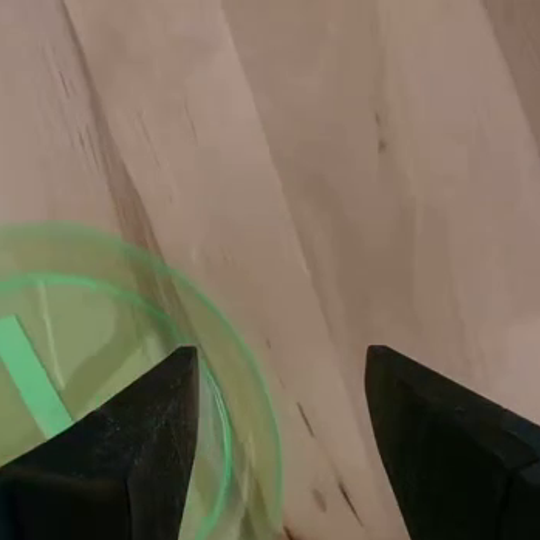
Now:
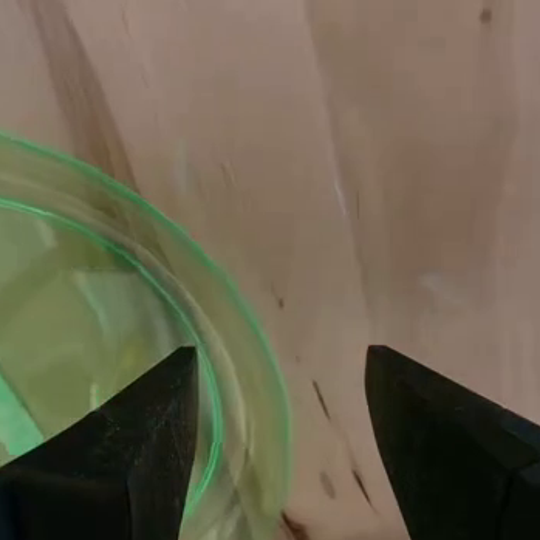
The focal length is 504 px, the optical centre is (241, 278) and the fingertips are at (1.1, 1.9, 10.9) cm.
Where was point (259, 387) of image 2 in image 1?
[258, 413]
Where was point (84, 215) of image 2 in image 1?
[134, 287]
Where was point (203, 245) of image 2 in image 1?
[215, 304]
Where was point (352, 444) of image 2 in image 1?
[336, 461]
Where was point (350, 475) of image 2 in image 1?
[337, 490]
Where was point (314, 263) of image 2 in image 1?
[292, 313]
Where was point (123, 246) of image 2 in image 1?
[163, 310]
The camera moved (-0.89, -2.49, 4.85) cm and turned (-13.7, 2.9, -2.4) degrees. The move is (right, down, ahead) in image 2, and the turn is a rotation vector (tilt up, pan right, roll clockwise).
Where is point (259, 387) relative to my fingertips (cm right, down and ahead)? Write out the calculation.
Same point in image 1: (258, 413)
Lens distortion: small
With the camera's turn undone = (258, 413) rotated by (13.7, -2.9, 2.4) degrees = (229, 289)
Parallax in y = 289 − 387 = -98 px
Pixels from centre = 289 − 278 = 11 px
Depth = (focal length × move down − pixels from centre × move ahead) / parallax = (504 × (-2.49) − 11 × 4.85) / (-98) = (-1254.96 − 53.35) / (-98) = -1308.31 / (-98) = 13.4 cm
Right of the camera = (x − centre x) × depth / focal length = (259 − 241) × 13.4 / 504 = 0.5 cm
Down from the camera = (y − centre y) × depth / focal length = (387 − 278) × 13.4 / 504 = 2.9 cm
Offset = (right, down, depth) − fingertips = (0.5, 2.9, 13.4) − (1.1, 1.9, 10.9) = (-0.6, 1.0, 2.5) cm
Between the fingers? no
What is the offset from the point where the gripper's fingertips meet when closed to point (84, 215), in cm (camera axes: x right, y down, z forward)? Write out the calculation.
Same point in image 1: (134, 287)
Lens distortion: small
With the camera's turn undone = (134, 287) rotated by (13.7, -2.9, 2.4) degrees = (106, 159)
Parallax in y = 159 − 215 = -56 px
Pixels from centre = 159 − 278 = -119 px
Depth = (focal length × move down − pixels from centre × move ahead) / parallax = (504 × (-2.49) − (-119) × 4.85) / (-56) = (-1254.96 − (-577.15)) / (-56) = -677.81 / (-56) = 12.1 cm
Right of the camera = (x − centre x) × depth / focal length = (84 − 241) × 12.1 / 504 = -3.8 cm
Down from the camera = (y − centre y) × depth / focal length = (215 − 278) × 12.1 / 504 = -1.5 cm
Offset = (right, down, depth) − fingertips = (-3.8, -1.5, 12.1) − (1.1, 1.9, 10.9) = (-4.9, -3.4, 1.2) cm
Between the fingers? no
